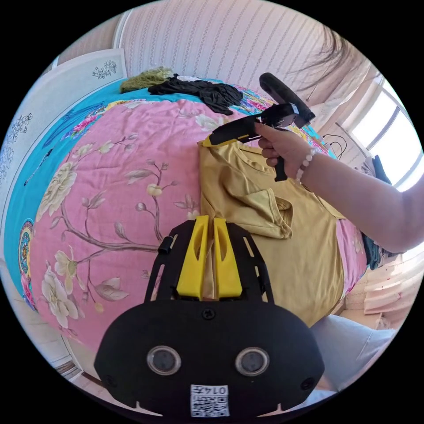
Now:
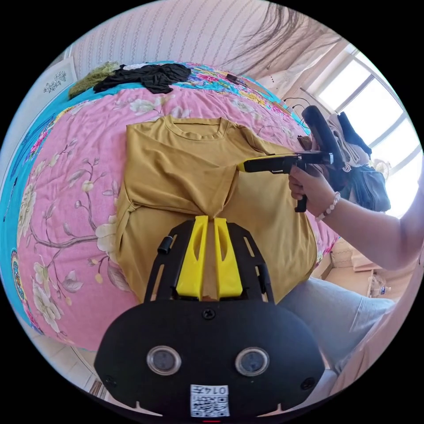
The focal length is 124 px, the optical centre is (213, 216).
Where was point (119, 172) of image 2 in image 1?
[192, 185]
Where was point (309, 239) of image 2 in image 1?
[340, 277]
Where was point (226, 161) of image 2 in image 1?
[285, 197]
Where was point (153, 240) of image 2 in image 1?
hidden
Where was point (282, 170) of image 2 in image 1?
moved
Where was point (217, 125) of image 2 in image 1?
hidden
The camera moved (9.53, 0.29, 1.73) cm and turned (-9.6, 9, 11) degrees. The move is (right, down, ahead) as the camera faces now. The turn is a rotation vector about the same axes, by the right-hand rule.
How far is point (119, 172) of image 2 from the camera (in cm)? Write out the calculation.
Same point in image 1: (192, 185)
Lens distortion: too large to triangulate
Depth by eye ≈ 19.3 cm
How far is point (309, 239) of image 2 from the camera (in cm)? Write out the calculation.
Same point in image 1: (340, 277)
Lens distortion: too large to triangulate
Depth by eye ≈ 29.3 cm
